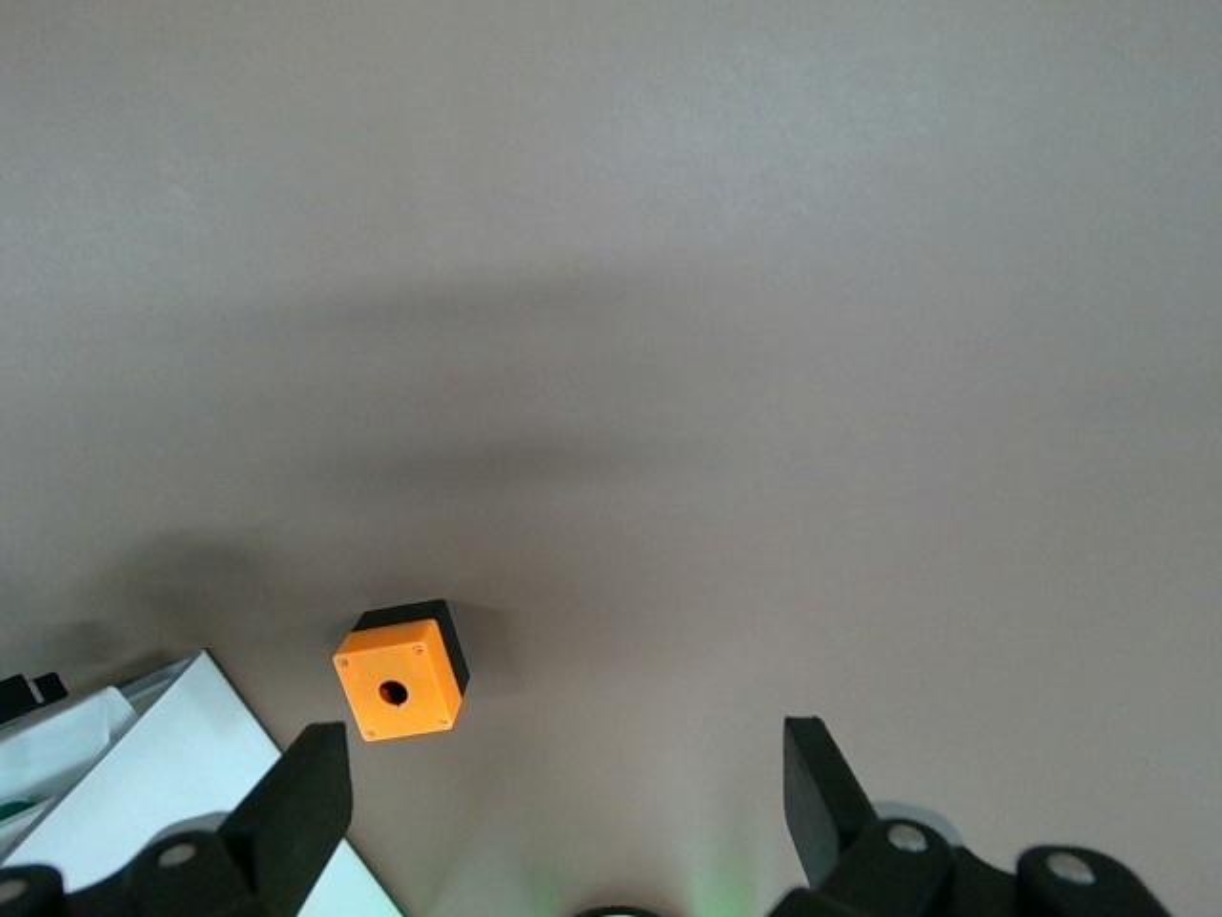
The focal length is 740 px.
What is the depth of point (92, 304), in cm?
52.3
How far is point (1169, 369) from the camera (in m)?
0.514
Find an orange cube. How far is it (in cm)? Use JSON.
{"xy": [401, 673], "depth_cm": 53.9}
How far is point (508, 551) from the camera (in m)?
0.576
